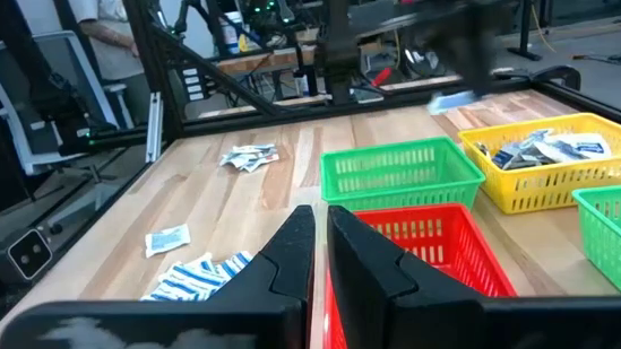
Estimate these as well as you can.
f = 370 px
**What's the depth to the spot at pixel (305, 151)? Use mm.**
The depth is 603 mm.

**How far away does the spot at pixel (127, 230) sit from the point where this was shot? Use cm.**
45.8 cm.

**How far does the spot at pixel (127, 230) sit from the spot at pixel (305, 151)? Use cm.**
approx 29.0 cm

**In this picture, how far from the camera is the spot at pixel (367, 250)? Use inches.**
The camera is 3.1 in from the spot at pixel (367, 250).

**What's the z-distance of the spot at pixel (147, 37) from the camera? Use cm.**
Somewhere near 67.8 cm.

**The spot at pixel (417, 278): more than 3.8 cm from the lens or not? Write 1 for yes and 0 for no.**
1

